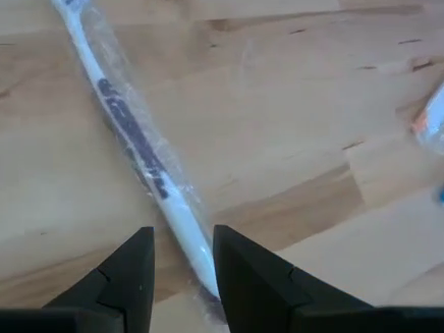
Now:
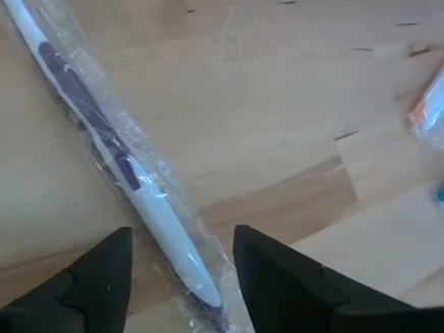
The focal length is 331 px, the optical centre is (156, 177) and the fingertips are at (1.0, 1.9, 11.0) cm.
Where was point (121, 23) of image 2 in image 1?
[159, 61]
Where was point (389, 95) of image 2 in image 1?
[392, 107]
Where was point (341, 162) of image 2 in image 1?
[348, 169]
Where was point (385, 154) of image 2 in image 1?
[389, 161]
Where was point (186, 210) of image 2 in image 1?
[203, 214]
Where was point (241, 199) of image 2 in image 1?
[258, 203]
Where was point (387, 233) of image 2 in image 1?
[391, 231]
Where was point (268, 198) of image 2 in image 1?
[280, 201]
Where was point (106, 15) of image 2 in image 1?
[147, 54]
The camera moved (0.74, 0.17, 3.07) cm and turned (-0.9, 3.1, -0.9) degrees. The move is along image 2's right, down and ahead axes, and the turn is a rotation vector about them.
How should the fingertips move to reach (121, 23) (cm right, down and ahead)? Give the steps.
Match in image 1: (159, 61)
Lens distortion: small
With the camera's turn undone = (159, 61) rotated by (0.9, -3.1, 0.9) degrees = (143, 55)
Disparity in y = 55 - 23 = 32 px
Pixels from centre = 55 - 177 = -122 px
Depth = (focal length · move down - pixels from centre · move ahead) / disparity = (331 · 0.17 - (-122) · 3.07) / 32 = (56.27 - (-374.54)) / 32 = 430.81 / 32 = 13.5 cm
Right of the camera = (x - centre x) · depth / focal length = (121 - 156) · 13.5 / 331 = -1.4 cm
Down from the camera = (y - centre y) · depth / focal length = (23 - 177) · 13.5 / 331 = -6.3 cm
Offset = (right, down, depth) - fingertips = (-1.4, -6.3, 13.5) - (1.0, 1.9, 11.0) = (-2.4, -8.2, 2.5) cm
If I closed now, would that point be between the fingertips? no
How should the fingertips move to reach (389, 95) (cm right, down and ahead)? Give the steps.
Match in image 1: (392, 107)
Lens distortion: small
With the camera's turn undone = (392, 107) rotated by (0.9, -3.1, 0.9) degrees = (368, 108)
Disparity in x = 368 - 389 = -21 px
Pixels from centre = 368 - 156 = 212 px
Depth = (focal length · move right - pixels from centre · move ahead) / disparity = (331 · 0.74 - 212 · 3.07) / (-21) = (244.94 - 650.84) / (-21) = -405.9 / (-21) = 19.3 cm
Right of the camera ≈ 13.8 cm
Down from the camera ≈ -4.8 cm
Offset = (right, down, depth) - fingertips = (13.8, -4.8, 19.3) - (1.0, 1.9, 11.0) = (12.8, -6.7, 8.3) cm
If I closed now, would that point be between the fingertips? no
